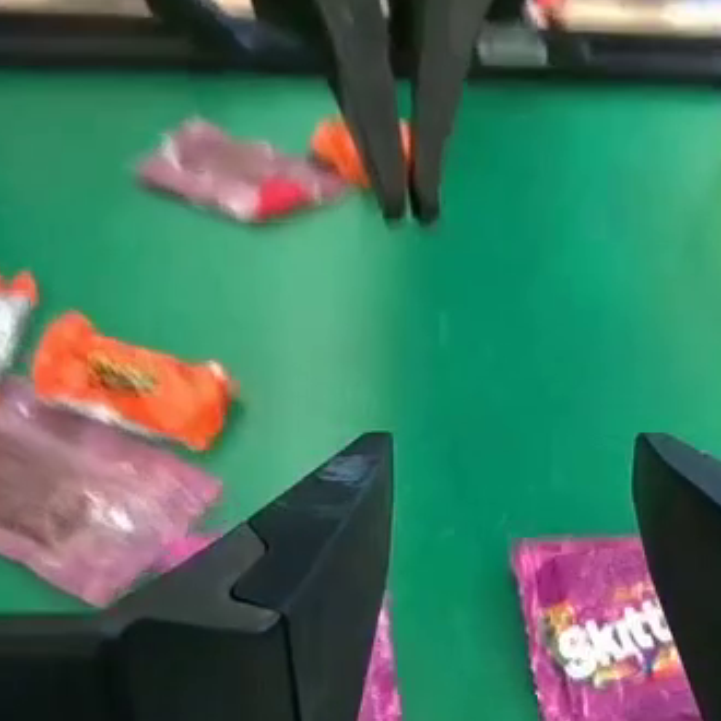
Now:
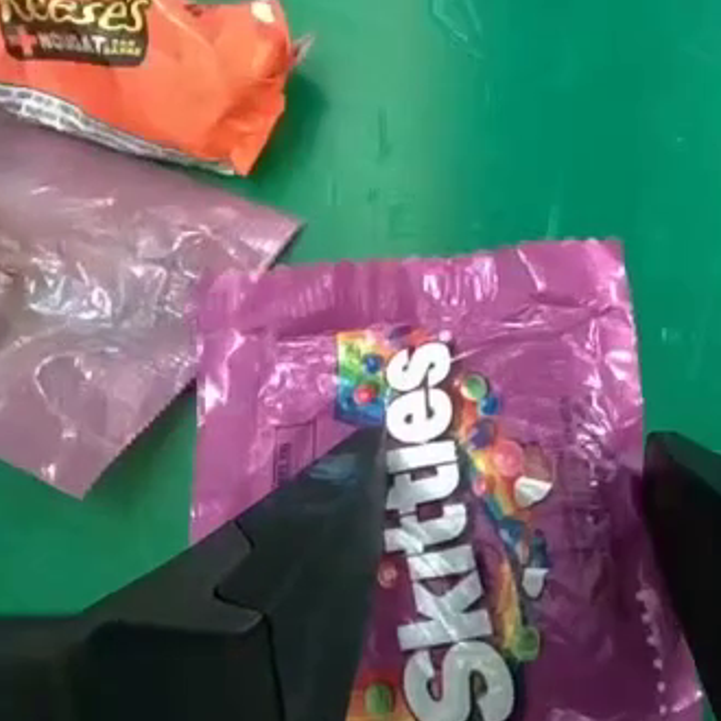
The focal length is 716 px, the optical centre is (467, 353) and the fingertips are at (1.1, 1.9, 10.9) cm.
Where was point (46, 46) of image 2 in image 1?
[109, 385]
